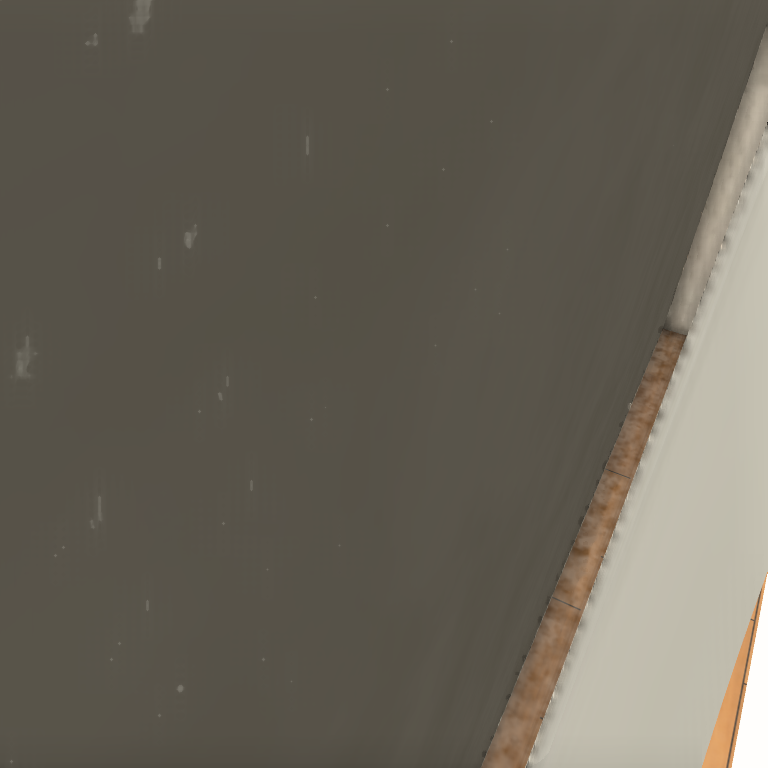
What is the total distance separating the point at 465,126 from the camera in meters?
0.27

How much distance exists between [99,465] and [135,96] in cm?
7.2

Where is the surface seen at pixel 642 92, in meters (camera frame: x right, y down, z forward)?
(0.210, -0.237, 0.587)

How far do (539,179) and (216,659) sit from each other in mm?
286

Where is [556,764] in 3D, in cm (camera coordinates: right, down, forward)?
(2.3, 5.0, 9.4)

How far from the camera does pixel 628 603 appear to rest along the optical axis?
0.225 feet

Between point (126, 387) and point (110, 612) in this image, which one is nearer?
point (126, 387)

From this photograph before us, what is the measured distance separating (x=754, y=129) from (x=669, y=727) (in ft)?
9.14

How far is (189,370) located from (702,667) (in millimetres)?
153

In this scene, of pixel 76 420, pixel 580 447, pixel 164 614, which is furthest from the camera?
pixel 580 447

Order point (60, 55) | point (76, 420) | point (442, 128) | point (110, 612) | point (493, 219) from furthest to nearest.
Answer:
point (493, 219) > point (442, 128) > point (110, 612) > point (76, 420) > point (60, 55)

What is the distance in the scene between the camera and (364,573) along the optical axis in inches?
13.41

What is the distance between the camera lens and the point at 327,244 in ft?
0.66

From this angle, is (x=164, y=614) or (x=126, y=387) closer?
(x=126, y=387)

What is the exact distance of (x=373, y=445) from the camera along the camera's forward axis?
29.2 cm

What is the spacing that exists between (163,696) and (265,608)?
51 mm

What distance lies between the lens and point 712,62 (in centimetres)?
103.8

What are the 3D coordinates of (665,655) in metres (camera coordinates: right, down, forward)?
(0.011, 0.011, 0.029)

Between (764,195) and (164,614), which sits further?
(164,614)

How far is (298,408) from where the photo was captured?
0.721 ft

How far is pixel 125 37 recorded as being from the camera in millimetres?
118

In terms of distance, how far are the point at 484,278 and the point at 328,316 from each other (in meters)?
0.16

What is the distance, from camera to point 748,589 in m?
0.02
